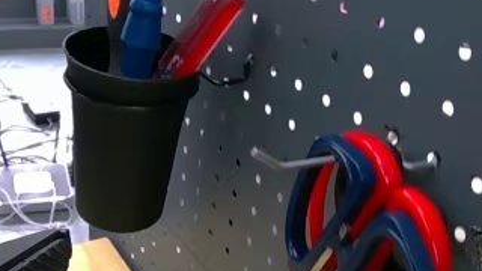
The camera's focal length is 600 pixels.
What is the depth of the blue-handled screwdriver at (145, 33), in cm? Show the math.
True span ≈ 2.1 cm
Opposite edges: (123, 32), (160, 35)
Apparent span = √((160 − 123)² + (35 − 32)²) = 37 px
Distance = focal length × true span / apparent span = 600 × 2.1 / 37 = 34.1 cm
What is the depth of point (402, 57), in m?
0.25
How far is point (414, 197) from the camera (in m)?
0.22
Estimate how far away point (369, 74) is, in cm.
27.0
